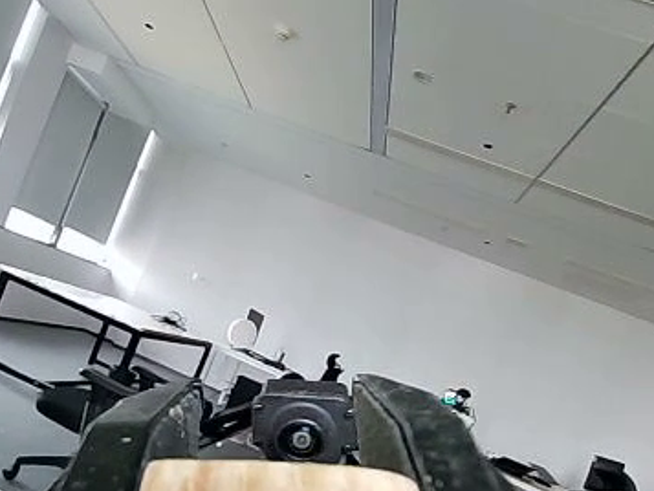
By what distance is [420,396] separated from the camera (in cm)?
7.5

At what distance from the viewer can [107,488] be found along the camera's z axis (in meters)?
0.06

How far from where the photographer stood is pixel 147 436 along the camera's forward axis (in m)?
0.07

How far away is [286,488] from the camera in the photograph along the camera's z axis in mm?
59

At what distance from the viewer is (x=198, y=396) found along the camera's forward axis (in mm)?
93

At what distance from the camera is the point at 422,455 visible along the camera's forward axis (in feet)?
0.20

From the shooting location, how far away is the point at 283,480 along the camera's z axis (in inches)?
2.36
